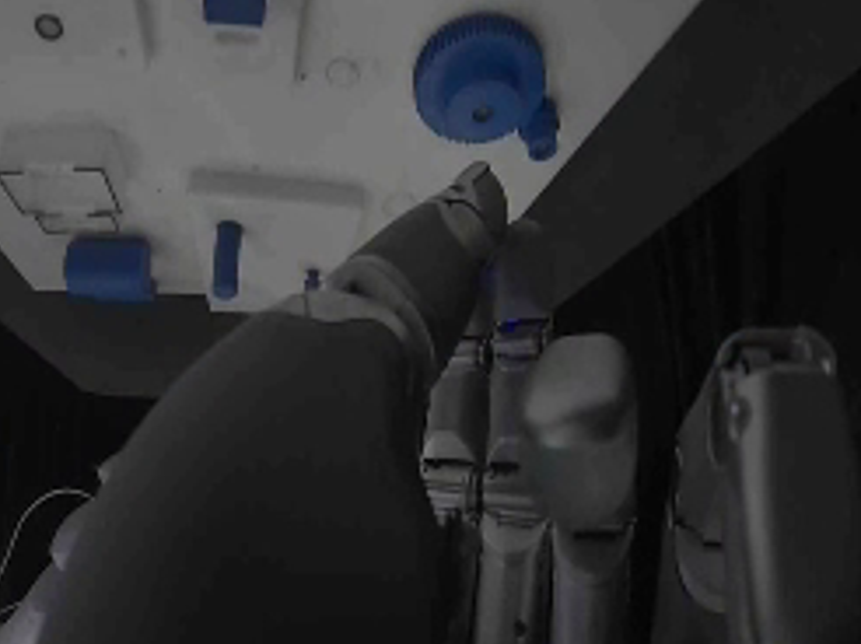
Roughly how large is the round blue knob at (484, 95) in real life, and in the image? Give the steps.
Actual span ≈ 4.9 cm
Edge pixels: (484, 12), (484, 141)
Span in pixels = 141 - 12 = 129 px
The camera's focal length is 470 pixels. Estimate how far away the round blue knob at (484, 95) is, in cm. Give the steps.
Depth = focal length · actual span / span in pixels = 470 · 4.9 / 129 = 17.9 cm
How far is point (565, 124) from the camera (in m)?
0.227
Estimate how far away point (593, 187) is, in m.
0.279
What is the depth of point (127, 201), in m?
0.271
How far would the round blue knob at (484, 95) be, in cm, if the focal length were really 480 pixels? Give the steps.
Depth = focal length · actual span / span in pixels = 480 · 4.9 / 129 = 18.2 cm
